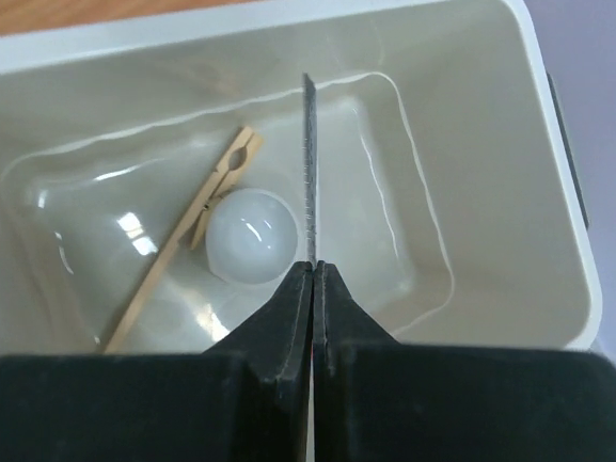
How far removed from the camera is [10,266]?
0.189 metres

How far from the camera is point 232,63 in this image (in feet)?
0.674

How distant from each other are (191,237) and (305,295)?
0.652ft

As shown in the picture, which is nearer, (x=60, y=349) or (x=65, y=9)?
(x=60, y=349)

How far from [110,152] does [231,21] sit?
13.3 cm

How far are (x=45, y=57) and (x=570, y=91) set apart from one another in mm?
340

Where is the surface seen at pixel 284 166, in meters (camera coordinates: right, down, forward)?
(-0.017, -0.047, 0.335)

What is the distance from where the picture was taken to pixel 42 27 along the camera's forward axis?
0.889ft

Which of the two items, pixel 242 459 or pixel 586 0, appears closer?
pixel 242 459

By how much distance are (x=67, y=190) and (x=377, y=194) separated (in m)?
0.221

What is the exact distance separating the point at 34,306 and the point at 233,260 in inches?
4.62

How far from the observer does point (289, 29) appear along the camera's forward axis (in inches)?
7.42

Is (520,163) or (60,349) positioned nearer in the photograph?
(60,349)

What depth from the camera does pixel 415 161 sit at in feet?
1.123

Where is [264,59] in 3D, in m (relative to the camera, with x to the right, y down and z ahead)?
(-0.021, -0.082, 0.216)

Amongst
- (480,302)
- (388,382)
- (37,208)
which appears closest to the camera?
(388,382)

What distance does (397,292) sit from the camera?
37.5cm

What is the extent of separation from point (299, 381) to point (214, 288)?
0.787ft

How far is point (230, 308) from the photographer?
0.306 m

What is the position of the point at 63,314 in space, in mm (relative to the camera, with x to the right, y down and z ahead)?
(-129, 44, 242)

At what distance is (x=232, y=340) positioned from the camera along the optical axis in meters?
0.086

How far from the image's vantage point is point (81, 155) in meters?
0.252

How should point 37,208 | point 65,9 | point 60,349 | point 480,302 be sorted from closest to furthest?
point 60,349 → point 37,208 → point 65,9 → point 480,302
